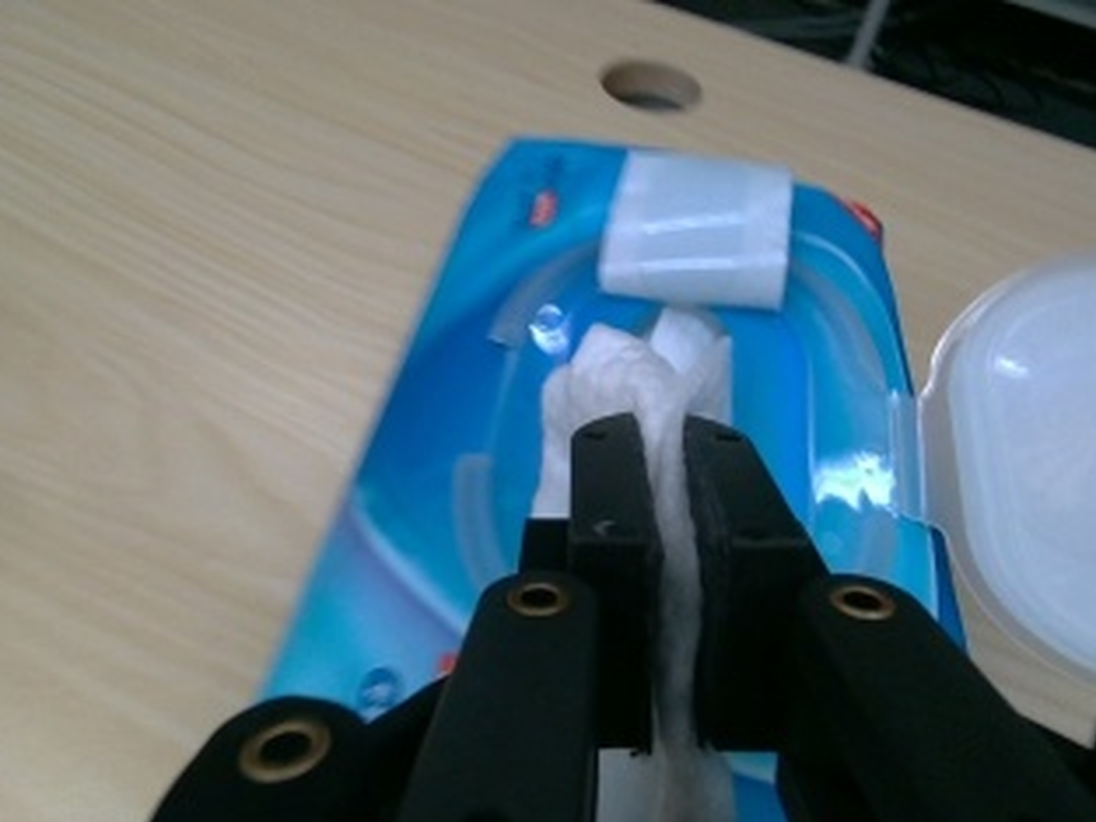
[request] How wide must the gripper open to fit around the white wipe @ x=698, y=211?
[reply] I'd estimate 3.8 cm.
[request] Depth reading at the white wipe @ x=698, y=211?
[reply] 16.8 cm from the camera.
